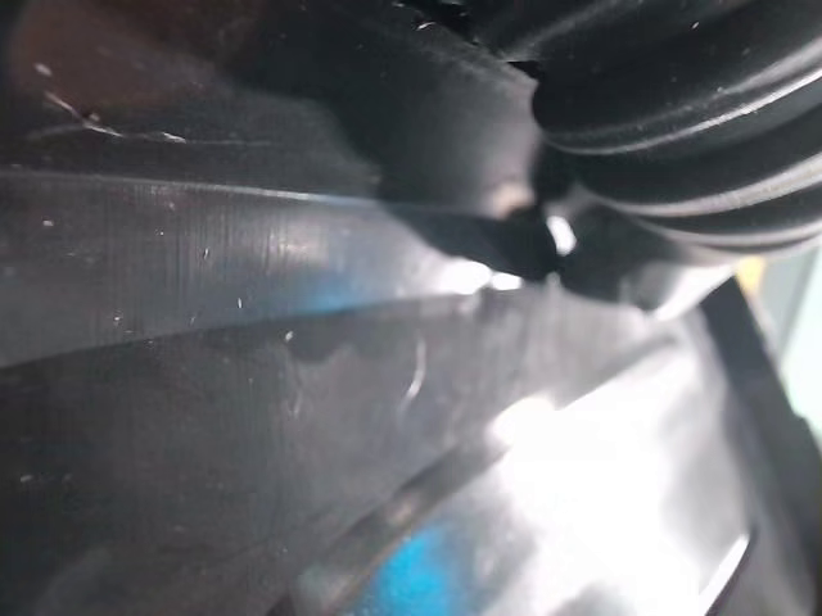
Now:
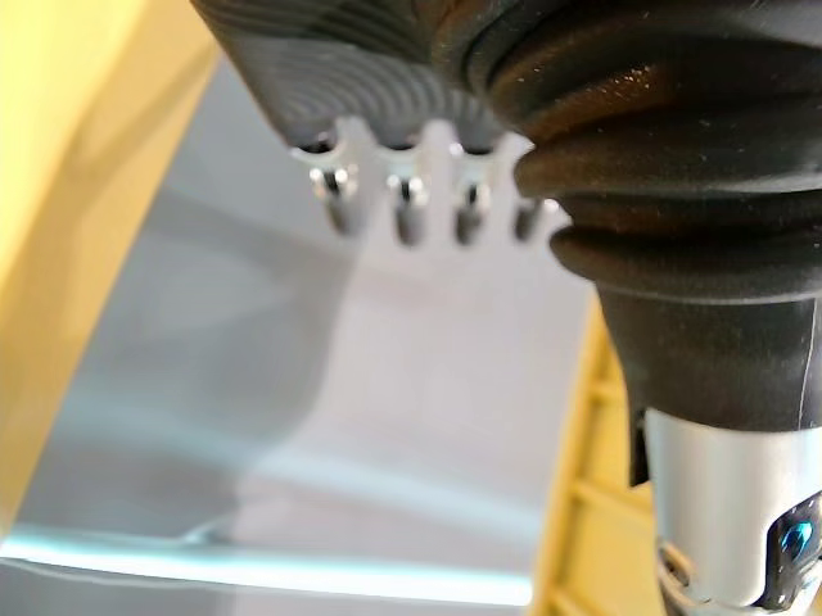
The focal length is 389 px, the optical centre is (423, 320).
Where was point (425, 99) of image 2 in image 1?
moved
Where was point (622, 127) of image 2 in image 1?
on the gripper
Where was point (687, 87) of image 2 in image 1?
on the gripper
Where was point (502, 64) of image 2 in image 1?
on the gripper
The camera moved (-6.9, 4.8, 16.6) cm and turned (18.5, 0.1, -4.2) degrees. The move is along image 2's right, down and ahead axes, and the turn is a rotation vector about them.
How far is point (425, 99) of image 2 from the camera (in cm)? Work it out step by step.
In image 1: it moved, so can't triangulate
Depth: about 8.6 cm
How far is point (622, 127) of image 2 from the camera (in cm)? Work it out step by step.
In image 1: it moves with the camera, so can't triangulate
Depth: about 5.8 cm
